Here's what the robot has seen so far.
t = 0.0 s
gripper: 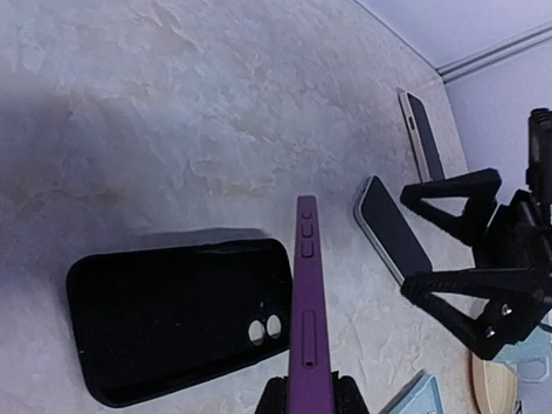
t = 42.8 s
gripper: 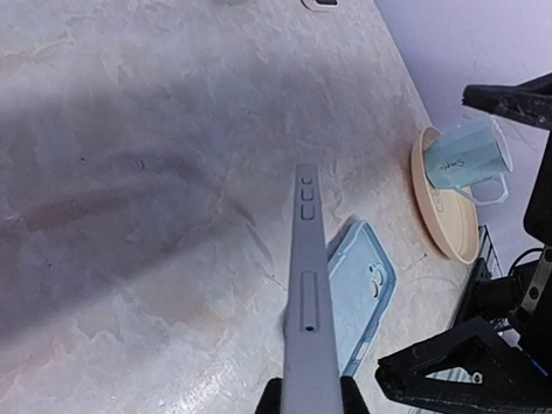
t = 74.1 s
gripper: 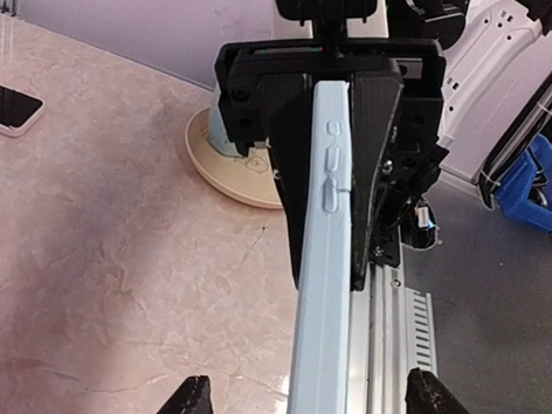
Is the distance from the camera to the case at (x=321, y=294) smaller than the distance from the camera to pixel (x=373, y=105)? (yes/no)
yes
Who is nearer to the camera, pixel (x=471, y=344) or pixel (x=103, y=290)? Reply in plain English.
The nearer one is pixel (x=103, y=290).
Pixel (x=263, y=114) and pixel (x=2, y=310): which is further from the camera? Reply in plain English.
Pixel (x=2, y=310) is the more distant one.
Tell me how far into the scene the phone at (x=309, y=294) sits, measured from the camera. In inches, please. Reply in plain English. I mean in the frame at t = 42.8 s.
Looks like 3.9 inches.
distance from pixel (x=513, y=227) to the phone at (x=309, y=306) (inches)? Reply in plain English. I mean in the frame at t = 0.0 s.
My estimate is 8.9 inches.
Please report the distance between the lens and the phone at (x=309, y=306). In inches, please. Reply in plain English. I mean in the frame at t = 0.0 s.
It's about 3.6 inches away.
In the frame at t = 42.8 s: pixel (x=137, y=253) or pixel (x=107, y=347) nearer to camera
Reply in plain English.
The closer one is pixel (x=107, y=347).
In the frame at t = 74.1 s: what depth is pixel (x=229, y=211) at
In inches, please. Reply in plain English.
18.9 inches.
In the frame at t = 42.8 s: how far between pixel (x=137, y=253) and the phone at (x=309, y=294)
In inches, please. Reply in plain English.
Best guess: 5.4 inches.
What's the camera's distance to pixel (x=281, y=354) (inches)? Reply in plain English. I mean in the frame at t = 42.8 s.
Looks like 10.3 inches.
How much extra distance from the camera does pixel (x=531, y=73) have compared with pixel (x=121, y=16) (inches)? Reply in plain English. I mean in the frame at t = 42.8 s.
Something like 13.7 inches.
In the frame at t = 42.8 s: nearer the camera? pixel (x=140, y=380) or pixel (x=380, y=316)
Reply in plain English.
Pixel (x=140, y=380), it seems.
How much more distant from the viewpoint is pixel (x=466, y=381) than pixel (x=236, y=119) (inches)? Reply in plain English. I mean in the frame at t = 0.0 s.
Pixel (x=466, y=381) is 7.5 inches farther back.
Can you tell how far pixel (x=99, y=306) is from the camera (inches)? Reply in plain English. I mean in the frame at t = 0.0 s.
I'd estimate 7.4 inches.
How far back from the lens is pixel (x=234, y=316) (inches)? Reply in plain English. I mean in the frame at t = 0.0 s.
Depth: 9.8 inches.
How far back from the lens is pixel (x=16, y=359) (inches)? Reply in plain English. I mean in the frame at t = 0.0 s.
That's 6.1 inches.
